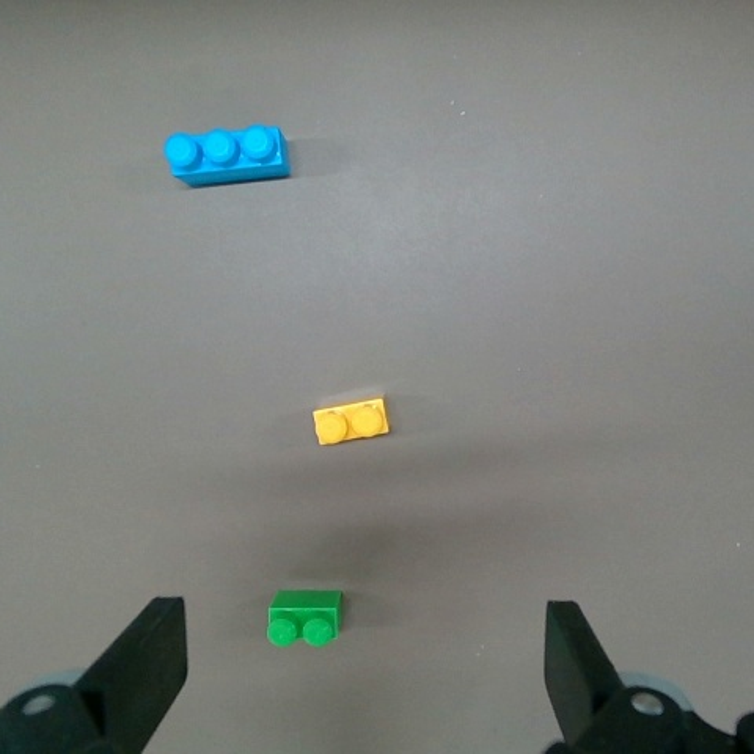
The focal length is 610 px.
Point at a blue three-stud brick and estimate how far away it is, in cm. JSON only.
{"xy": [222, 156], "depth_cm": 50.0}
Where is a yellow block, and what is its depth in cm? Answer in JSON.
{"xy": [344, 423], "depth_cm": 53.4}
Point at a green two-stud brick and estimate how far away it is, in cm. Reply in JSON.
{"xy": [310, 616], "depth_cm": 56.0}
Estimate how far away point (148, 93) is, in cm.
53.8
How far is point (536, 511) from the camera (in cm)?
58.6
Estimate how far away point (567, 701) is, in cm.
12.8
